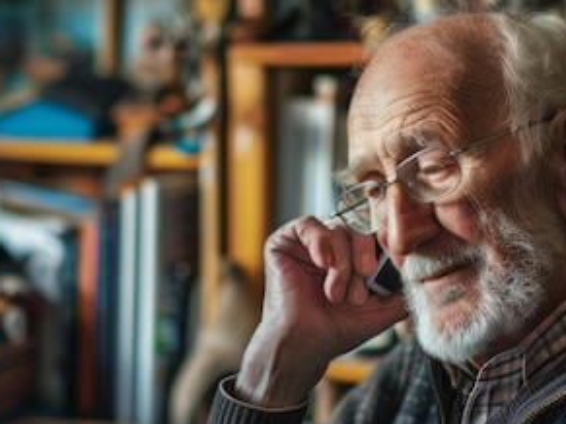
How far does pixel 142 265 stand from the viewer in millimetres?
2292

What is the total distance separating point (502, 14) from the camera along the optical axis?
5.16 feet

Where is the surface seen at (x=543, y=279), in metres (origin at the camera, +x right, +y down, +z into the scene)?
(0.28, 0.07, 1.48)

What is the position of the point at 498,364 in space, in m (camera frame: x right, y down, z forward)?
(0.24, 0.17, 1.51)

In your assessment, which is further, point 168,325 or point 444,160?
point 168,325

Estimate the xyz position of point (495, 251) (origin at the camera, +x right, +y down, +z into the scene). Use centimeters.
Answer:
(23, 4, 148)

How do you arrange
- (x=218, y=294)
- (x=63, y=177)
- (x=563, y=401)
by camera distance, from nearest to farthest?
(x=563, y=401)
(x=218, y=294)
(x=63, y=177)

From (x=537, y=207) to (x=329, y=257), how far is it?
26cm

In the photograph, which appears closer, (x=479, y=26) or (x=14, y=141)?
(x=479, y=26)

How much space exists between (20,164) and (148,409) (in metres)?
0.83

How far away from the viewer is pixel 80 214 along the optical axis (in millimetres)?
2478

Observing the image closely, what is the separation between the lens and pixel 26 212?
2.57 metres

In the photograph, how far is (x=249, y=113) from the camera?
2.26 meters

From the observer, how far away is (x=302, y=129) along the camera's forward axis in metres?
2.27

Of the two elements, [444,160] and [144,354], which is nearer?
[444,160]

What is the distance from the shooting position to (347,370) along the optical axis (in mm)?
2131

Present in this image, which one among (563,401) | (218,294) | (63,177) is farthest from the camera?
(63,177)

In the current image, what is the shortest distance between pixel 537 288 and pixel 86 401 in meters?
1.05

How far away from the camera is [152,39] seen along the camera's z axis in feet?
8.72

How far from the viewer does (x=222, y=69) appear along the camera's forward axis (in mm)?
2279

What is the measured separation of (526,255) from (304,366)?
285 mm

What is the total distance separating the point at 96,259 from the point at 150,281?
0.10m

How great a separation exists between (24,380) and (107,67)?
2.67 ft
